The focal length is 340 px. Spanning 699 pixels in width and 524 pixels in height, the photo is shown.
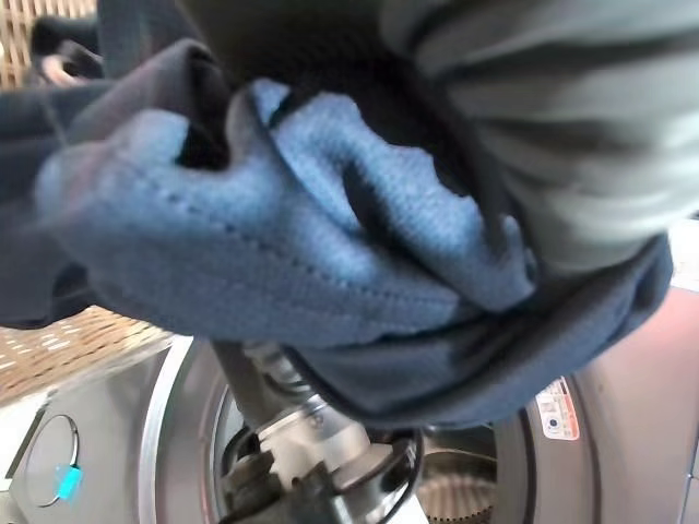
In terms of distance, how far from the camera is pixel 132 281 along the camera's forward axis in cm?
6.2

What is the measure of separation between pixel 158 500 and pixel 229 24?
44.9 cm

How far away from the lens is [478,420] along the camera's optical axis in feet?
0.287

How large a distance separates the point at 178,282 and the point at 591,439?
345 mm

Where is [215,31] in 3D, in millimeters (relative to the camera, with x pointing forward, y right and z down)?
(65, -27, -47)

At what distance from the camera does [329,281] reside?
6.7 centimetres

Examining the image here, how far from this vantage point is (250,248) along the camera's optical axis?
0.063 metres

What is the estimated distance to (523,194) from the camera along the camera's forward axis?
0.069 metres

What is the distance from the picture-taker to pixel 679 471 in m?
0.254

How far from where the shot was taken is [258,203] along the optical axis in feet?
0.201

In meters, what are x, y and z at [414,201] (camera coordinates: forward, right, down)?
(0.067, 0.011, -0.016)

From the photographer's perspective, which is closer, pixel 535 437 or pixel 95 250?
pixel 95 250

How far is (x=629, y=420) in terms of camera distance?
0.896 feet

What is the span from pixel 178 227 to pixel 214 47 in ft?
0.126

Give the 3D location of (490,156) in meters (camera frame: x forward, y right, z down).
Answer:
(0.068, 0.026, -0.025)

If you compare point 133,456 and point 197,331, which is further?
point 133,456

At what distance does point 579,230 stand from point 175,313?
3.23 inches

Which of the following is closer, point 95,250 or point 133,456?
point 95,250

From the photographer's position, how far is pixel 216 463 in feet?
1.218

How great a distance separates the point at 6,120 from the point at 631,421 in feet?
1.319
